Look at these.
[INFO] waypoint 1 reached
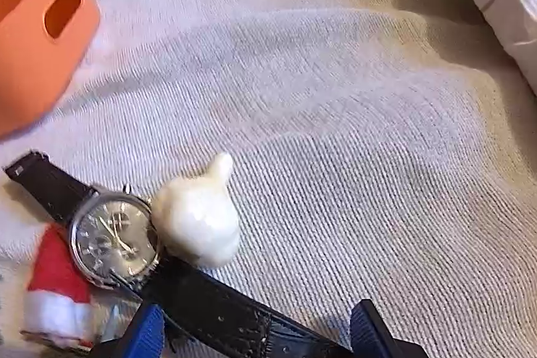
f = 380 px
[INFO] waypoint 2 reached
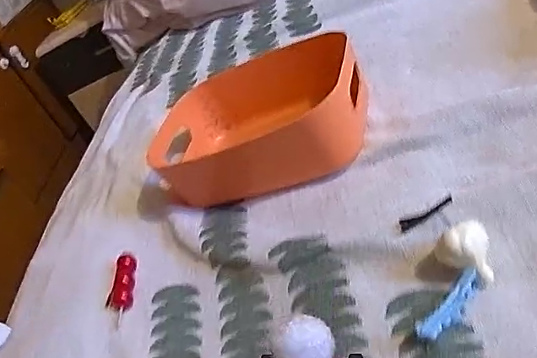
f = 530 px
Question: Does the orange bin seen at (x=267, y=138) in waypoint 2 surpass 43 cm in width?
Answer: No

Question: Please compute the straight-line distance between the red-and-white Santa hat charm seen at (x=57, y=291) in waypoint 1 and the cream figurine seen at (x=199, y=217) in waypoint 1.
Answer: About 5.9 cm apart.

